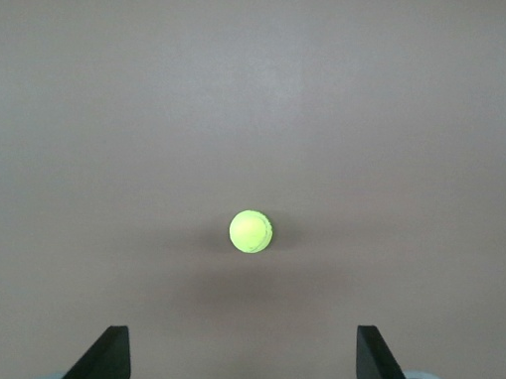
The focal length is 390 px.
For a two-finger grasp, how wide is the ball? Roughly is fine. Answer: about 7 cm
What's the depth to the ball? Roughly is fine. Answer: about 58 cm
